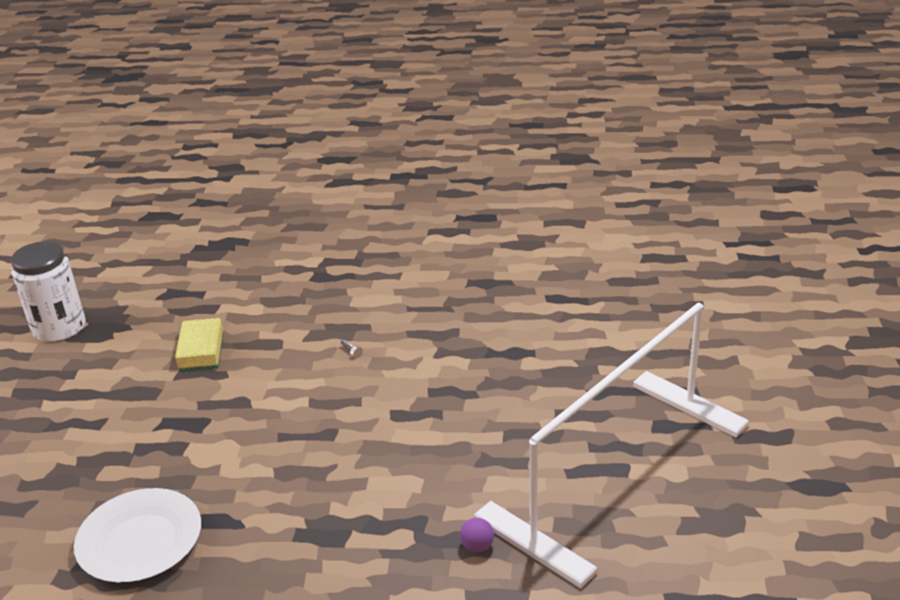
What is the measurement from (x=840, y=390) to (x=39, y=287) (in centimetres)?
113.6

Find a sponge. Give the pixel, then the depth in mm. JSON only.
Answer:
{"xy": [200, 345], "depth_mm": 1585}

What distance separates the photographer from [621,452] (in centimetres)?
140.5

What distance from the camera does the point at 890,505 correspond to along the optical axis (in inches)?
51.54

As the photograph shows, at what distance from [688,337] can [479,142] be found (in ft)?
2.325

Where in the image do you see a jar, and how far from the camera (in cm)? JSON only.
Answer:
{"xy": [47, 291], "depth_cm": 160.2}

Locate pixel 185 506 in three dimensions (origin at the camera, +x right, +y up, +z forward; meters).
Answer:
(-0.323, -0.252, 1.341)

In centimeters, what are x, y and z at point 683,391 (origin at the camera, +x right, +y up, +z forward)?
(31.5, -12.3, 147.9)

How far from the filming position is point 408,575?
4.120 ft

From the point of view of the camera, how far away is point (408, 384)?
1536mm

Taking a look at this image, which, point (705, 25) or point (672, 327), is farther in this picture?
point (705, 25)

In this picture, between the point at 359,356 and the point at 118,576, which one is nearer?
the point at 118,576

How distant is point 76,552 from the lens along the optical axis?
1.285 meters

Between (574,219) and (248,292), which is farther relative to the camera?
(574,219)

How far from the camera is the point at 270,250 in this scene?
1842mm

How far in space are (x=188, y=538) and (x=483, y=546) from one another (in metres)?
0.349

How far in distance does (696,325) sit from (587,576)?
1.169 ft

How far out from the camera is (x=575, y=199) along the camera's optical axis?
6.354 ft

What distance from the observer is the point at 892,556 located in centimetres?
124.6
